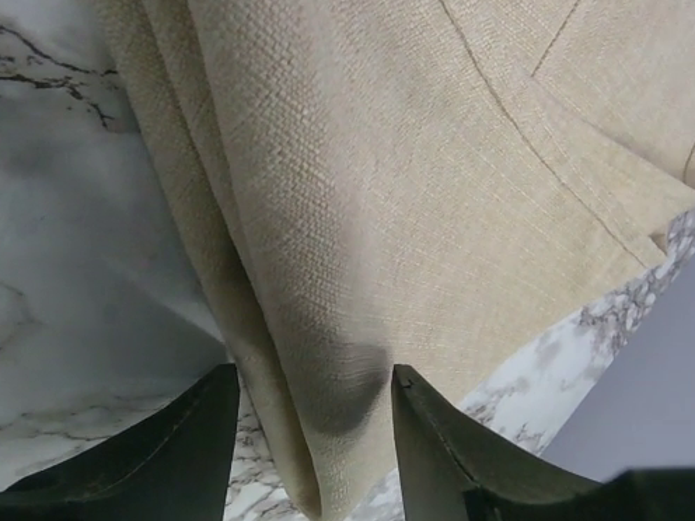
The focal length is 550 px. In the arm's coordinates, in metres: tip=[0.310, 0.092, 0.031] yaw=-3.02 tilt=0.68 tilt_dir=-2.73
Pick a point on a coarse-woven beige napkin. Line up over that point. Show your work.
Coarse-woven beige napkin: pixel (414, 161)
Spot straight below the gripper: (313, 378)
Gap right in the image ≈ 0.040 m
Gap up in the image ≈ 0.048 m
Image right, in the arm's axes = (cos(yaw), sin(yaw)) = (cos(-3.02), sin(-3.02)) = (-0.993, -0.121)
Image up, in the arm's axes = (-sin(yaw), cos(yaw)) = (0.121, -0.993)
Move = gap right * image right + gap up * image up = 0.040 * (-0.993, -0.121) + 0.048 * (0.121, -0.993) = (-0.034, -0.053) m
Target = tip + move = (0.310, 0.092) + (-0.034, -0.053) = (0.276, 0.039) m
Distance to move = sqrt((-0.034)^2 + (-0.053)^2) = 0.063 m
Already lined up (within 0.02 m)? 0.063 >= 0.02, so no
